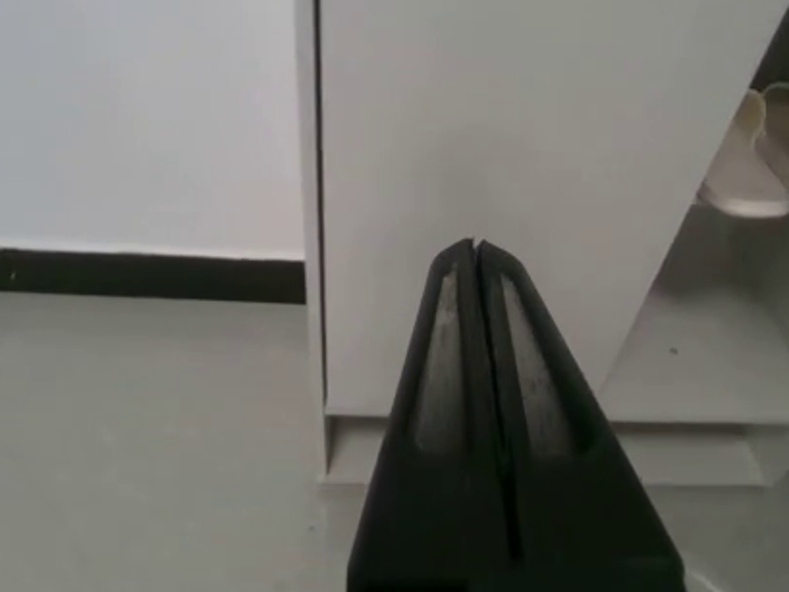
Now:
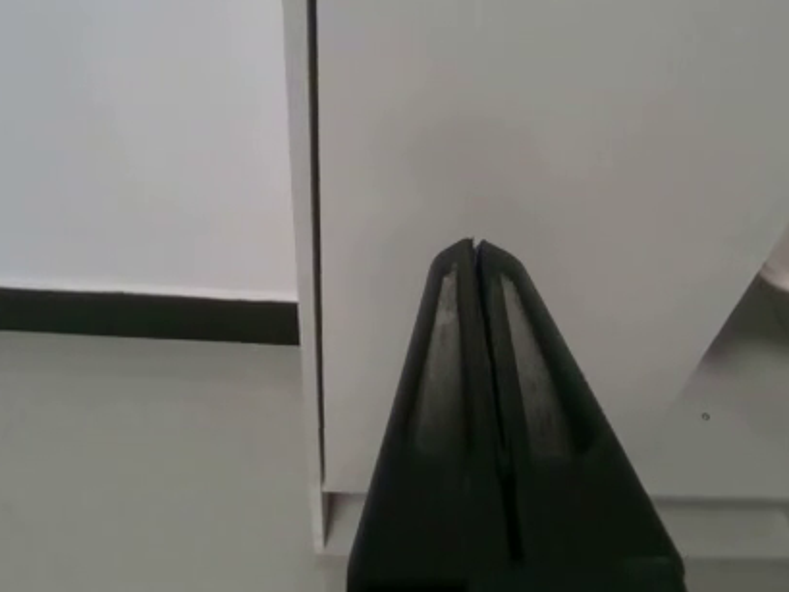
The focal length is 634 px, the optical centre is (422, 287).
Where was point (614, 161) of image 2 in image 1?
[572, 82]
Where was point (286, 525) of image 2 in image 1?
[292, 458]
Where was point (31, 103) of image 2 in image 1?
[53, 70]
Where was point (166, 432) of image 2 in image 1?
[178, 380]
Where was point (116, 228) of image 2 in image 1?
[129, 190]
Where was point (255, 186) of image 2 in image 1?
[258, 147]
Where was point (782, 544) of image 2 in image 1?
[744, 470]
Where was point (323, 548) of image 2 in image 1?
[325, 477]
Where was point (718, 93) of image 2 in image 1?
[655, 22]
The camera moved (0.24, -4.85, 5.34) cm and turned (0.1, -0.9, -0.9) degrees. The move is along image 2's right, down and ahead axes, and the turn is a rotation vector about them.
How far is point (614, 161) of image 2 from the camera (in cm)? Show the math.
In image 1: (572, 82)
Lens distortion: small
With the camera's turn undone = (572, 82) rotated by (-0.1, 0.9, 0.9) degrees = (586, 85)
Parallax in y = 85 - 161 = -76 px
Pixels from centre = 85 - 287 = -202 px
Depth = (focal length · move down - pixels from centre · move ahead) / parallax = (634 · (-4.85) - (-202) · 5.34) / (-76) = (-3074.9 - (-1078.68)) / (-76) = -1996.22 / (-76) = 26.3 cm
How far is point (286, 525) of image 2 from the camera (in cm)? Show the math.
In image 1: (292, 458)
Lens distortion: small
With the camera's turn undone = (292, 458) rotated by (-0.1, 0.9, 0.9) degrees = (300, 457)
Parallax in y = 457 - 525 = -68 px
Pixels from centre = 457 - 287 = 170 px
Depth = (focal length · move down - pixels from centre · move ahead) / parallax = (634 · (-4.85) - 170 · 5.34) / (-68) = (-3074.9 - 907.8) / (-68) = -3982.7 / (-68) = 58.6 cm
